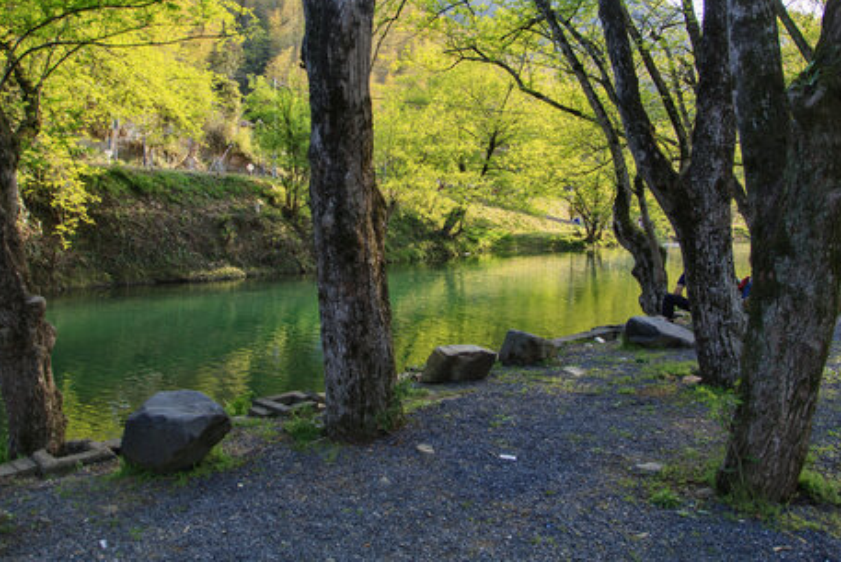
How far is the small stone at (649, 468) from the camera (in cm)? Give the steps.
Edge pixels: (634, 467), (664, 467)
Real size ~ 20.7 cm
Size in the image = 664 - 634 = 30 px
Focal length ~ 640 px
Depth = focal length * real size / size in the image = 640 * 20.7 / 30 = 441.6 cm
